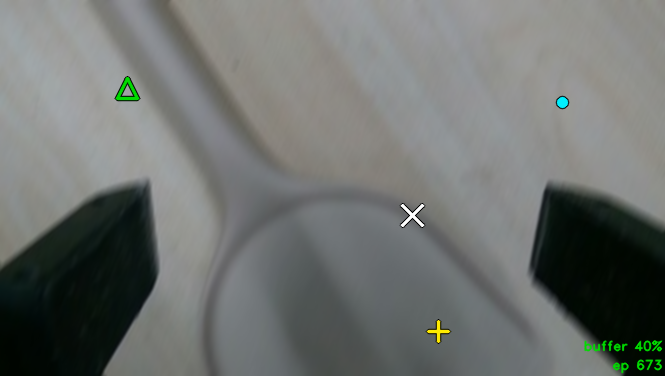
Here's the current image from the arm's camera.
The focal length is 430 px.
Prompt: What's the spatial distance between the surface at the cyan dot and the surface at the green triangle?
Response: My estimate is 163 mm.

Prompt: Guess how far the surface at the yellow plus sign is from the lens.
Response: Depth: 162 mm.

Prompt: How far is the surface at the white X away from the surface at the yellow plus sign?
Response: It's about 44 mm.

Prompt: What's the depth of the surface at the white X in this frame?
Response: About 162 mm.

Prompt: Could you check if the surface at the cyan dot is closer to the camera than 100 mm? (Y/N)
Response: N

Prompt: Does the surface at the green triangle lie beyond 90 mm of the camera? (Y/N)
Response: Y

